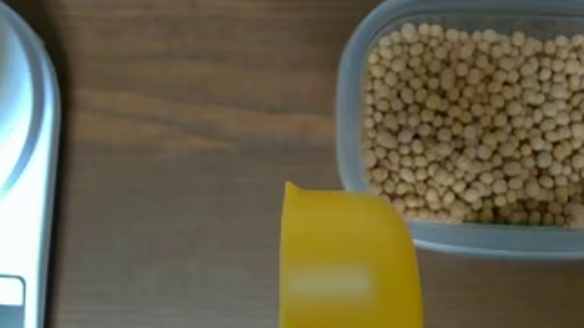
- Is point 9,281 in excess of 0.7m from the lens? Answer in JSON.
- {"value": false}
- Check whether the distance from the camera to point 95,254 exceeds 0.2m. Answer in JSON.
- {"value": true}
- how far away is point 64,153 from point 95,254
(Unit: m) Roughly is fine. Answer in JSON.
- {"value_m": 0.06}
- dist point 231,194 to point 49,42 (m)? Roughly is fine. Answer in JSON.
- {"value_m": 0.14}
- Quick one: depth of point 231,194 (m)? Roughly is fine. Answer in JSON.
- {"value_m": 0.33}
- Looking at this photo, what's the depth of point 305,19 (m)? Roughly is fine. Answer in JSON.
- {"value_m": 0.35}
